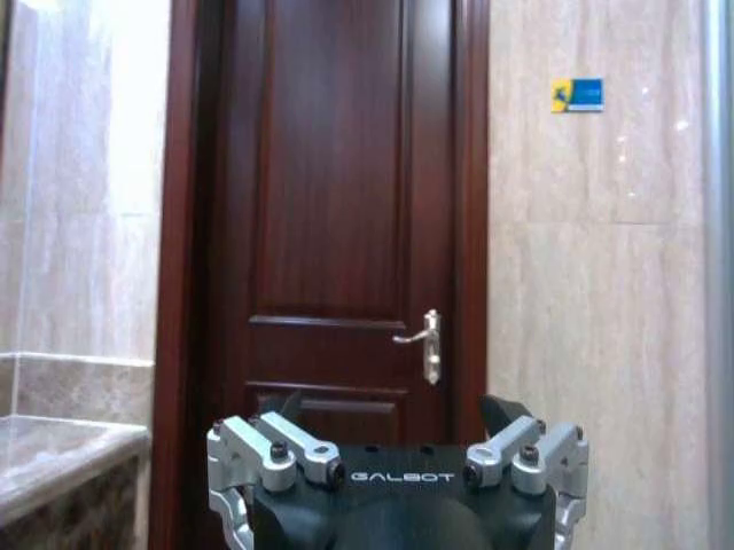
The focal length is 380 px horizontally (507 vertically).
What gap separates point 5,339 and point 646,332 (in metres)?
1.567

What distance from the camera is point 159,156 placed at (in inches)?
39.32

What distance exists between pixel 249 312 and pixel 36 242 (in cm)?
58.0

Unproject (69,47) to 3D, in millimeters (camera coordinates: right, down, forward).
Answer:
(-834, -482, 1025)

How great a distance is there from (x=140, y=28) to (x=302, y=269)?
667 millimetres

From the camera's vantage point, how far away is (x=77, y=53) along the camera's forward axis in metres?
1.023

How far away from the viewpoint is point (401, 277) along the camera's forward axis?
101.4cm

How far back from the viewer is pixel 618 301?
0.843 m

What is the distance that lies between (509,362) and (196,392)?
2.662 ft

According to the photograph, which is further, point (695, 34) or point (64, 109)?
point (64, 109)

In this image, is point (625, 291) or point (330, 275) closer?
point (625, 291)

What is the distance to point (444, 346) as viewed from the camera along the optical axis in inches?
38.80

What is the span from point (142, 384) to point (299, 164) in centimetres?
60.3

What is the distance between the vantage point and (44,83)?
1.020m

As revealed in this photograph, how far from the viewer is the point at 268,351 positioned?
1.041 meters

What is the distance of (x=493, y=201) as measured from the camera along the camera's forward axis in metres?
0.893

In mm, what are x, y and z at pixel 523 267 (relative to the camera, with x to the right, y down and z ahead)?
(360, -21, 875)

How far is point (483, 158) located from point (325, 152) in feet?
1.422

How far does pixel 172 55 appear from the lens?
38.90 inches

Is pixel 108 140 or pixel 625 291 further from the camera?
pixel 108 140

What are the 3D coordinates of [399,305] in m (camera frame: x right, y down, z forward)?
(0.078, 0.052, 1.011)
